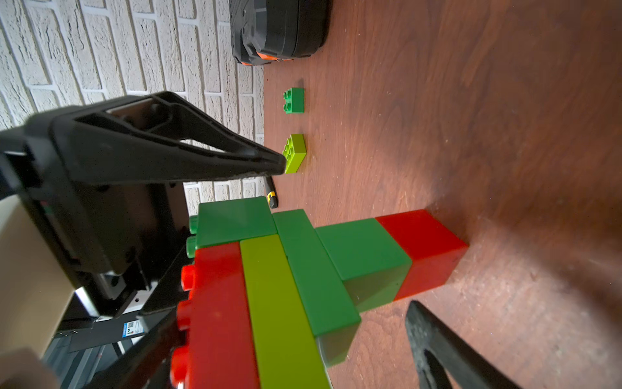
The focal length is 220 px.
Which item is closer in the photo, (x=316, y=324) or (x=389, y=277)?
(x=316, y=324)

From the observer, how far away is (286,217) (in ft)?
0.384

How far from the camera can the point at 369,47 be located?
169mm

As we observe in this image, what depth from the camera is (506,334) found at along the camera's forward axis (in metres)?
0.099

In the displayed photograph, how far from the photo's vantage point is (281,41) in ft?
0.704

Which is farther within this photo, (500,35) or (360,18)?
(360,18)

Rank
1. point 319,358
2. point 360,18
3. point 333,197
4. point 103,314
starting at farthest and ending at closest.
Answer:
1. point 333,197
2. point 360,18
3. point 103,314
4. point 319,358

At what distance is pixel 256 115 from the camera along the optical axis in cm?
66.8

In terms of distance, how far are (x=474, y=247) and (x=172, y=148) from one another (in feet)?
0.487

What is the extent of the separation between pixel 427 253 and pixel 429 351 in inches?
1.54

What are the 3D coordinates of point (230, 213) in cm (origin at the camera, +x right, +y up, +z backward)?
(-3.7, -1.1, -11.5)

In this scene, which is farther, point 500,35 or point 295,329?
point 500,35

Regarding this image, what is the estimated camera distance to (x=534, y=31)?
0.269 feet

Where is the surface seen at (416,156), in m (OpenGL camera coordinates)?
(0.073, 0.020, -0.136)

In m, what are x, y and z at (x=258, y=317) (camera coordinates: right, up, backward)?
(-0.014, -0.040, -0.073)

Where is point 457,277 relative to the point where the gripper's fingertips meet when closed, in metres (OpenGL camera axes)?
(0.085, 0.007, -0.023)

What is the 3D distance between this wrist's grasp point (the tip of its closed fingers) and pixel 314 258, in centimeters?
2.4

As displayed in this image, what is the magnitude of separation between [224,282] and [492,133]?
12.9 cm

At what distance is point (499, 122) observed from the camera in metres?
0.095

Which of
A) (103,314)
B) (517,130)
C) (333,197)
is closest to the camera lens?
(517,130)

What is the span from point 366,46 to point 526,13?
10.4cm

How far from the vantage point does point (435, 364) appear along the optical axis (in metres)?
0.081

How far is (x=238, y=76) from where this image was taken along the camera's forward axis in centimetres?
61.4

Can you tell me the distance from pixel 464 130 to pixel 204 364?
0.140 metres

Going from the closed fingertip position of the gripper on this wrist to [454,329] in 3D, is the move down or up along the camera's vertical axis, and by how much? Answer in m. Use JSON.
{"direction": "down", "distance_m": 0.022}

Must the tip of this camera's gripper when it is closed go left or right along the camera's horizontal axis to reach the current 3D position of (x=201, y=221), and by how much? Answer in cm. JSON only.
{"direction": "left", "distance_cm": 5.0}

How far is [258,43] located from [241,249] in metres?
0.218
